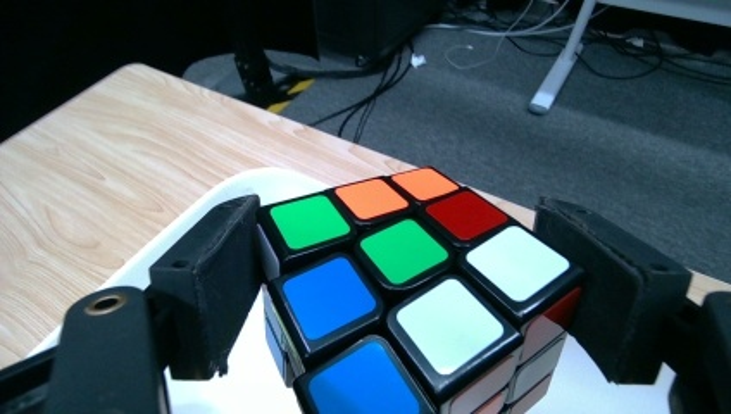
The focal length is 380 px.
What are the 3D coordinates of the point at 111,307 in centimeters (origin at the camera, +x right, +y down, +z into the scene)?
(-4.2, 1.7, 6.1)

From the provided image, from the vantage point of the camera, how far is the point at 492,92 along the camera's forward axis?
4.803ft

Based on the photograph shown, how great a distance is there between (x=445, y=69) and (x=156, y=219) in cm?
143.5

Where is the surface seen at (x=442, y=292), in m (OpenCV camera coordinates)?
(0.015, 0.017, 0.074)

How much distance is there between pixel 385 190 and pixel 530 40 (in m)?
1.879

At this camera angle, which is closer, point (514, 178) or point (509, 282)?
point (509, 282)

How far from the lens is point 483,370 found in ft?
0.208

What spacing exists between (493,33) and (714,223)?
113.7cm

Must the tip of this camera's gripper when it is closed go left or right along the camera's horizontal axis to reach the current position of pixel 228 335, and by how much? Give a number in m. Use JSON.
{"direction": "left", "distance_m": 0.037}

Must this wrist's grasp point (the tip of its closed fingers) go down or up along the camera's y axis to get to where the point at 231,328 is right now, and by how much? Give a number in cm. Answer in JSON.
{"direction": "down", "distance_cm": 1.9}

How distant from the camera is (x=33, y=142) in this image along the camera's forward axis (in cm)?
47.1

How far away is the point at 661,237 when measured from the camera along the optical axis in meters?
1.048

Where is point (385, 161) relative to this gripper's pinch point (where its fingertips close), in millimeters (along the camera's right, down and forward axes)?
(14, -56, 296)

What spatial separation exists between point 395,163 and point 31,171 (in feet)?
1.399

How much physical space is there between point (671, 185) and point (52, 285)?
4.877ft

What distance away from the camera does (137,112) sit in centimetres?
49.1

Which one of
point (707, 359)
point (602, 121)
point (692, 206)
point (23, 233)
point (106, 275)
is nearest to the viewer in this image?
point (707, 359)

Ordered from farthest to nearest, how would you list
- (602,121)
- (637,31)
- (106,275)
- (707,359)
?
(637,31) > (602,121) > (106,275) > (707,359)

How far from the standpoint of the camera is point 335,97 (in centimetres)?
150.2

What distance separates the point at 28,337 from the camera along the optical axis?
0.316 meters

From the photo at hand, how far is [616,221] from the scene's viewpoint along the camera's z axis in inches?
42.74

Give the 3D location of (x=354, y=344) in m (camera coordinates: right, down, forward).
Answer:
(-0.002, 0.024, 0.066)

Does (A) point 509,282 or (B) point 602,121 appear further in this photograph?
(B) point 602,121

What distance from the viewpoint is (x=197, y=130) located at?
0.462 m

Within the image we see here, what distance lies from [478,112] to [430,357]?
56.87 inches

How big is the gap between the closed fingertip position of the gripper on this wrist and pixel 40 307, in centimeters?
38.0

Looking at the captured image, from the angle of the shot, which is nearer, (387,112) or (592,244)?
(592,244)
